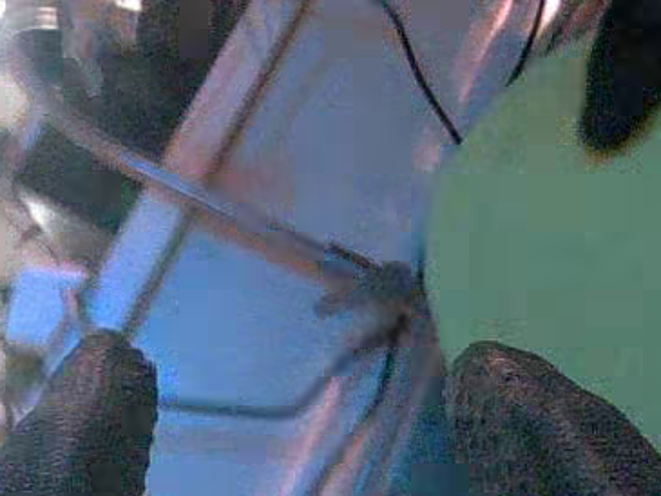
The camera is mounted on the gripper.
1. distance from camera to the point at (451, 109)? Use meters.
Around 0.651 m.
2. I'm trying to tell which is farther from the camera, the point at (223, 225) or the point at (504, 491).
It's the point at (223, 225).
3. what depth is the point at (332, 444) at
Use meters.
That's 0.542 m.
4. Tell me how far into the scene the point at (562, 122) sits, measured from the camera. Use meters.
Somewhere near 0.330 m.
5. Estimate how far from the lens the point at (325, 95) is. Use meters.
0.632 m from the camera.
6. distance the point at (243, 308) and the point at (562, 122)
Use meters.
About 0.298 m apart.
